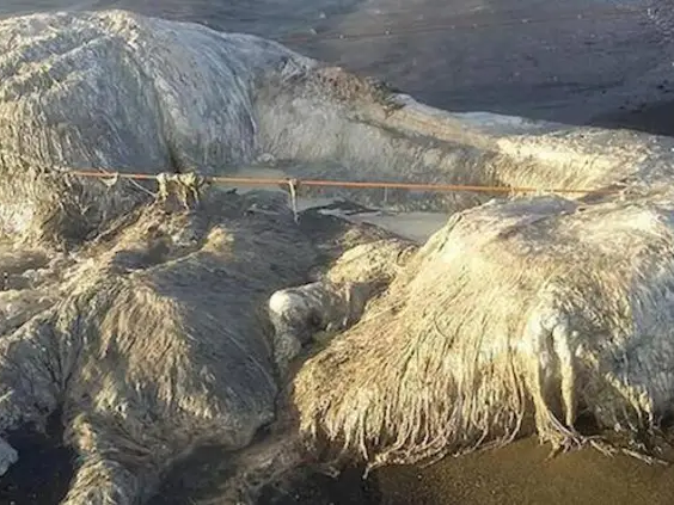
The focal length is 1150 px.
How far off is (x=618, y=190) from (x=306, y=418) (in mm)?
2225

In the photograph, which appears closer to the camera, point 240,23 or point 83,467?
point 83,467

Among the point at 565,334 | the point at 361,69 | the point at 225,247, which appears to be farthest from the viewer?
the point at 361,69

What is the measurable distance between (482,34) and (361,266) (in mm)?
6513

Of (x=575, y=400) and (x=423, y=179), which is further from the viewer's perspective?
(x=423, y=179)

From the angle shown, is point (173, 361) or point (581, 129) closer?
point (173, 361)

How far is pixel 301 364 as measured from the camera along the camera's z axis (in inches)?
234

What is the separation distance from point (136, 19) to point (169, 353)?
11.9ft

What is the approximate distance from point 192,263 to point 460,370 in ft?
6.37

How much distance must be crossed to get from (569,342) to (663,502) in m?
0.80

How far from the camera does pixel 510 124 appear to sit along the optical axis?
792cm

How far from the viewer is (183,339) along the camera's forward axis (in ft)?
19.3

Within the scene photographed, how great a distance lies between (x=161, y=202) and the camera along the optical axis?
760cm

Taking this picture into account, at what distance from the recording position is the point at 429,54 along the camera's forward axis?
11.8 metres

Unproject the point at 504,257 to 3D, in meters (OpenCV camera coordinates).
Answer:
(0.81, 0.02, 5.53)

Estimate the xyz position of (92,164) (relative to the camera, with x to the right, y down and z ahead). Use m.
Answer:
(-1.68, -0.61, 7.93)

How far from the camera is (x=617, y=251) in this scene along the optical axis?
5409 millimetres

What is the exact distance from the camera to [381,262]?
6528 mm

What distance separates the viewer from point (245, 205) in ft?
25.3

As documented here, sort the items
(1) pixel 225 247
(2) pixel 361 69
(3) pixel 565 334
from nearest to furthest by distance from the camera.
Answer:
1. (3) pixel 565 334
2. (1) pixel 225 247
3. (2) pixel 361 69

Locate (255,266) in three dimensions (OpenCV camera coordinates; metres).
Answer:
(-0.48, 0.08, 6.74)

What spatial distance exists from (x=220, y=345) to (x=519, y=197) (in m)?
1.86

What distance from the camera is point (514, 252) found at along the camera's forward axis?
218 inches
